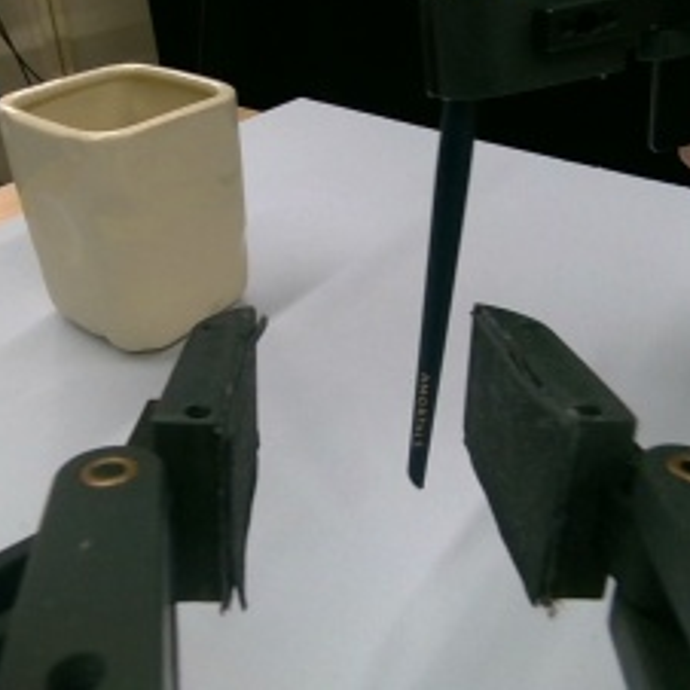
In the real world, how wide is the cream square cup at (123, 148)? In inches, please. 3.8 in.
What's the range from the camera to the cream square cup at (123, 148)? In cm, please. 24.6 cm.
